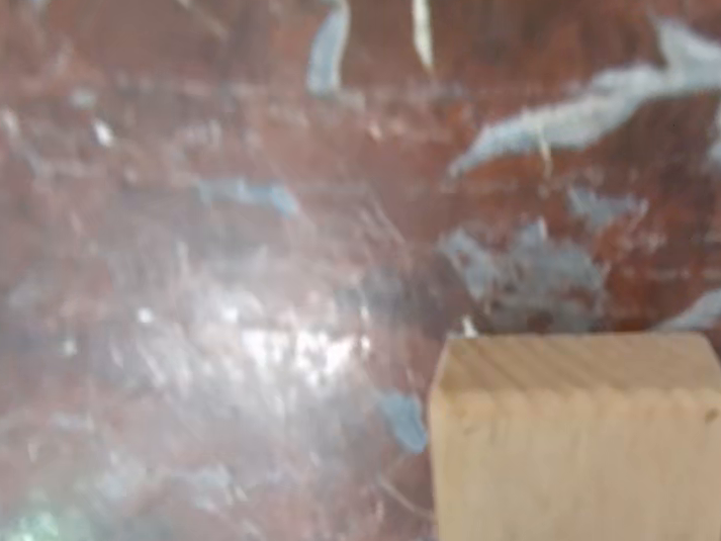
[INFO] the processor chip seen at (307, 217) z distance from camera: no processor chip in this image
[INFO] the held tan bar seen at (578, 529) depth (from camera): 6.4 cm
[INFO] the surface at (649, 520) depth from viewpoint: 6.1 cm
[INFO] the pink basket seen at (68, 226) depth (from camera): no pink basket visible
